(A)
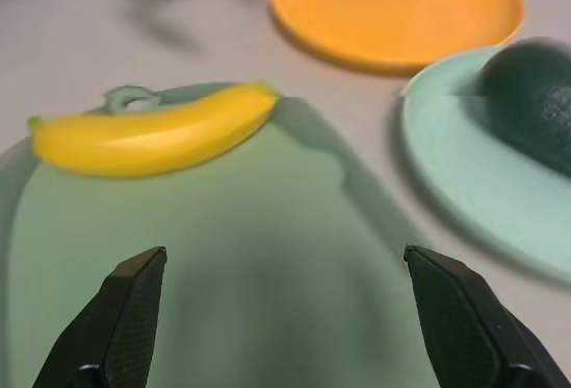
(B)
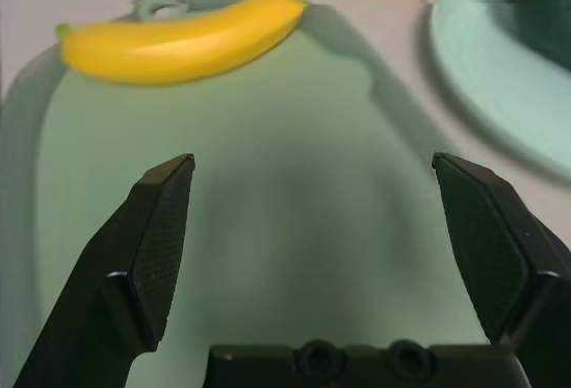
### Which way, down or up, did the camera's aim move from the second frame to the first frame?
up

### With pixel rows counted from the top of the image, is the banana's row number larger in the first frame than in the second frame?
yes

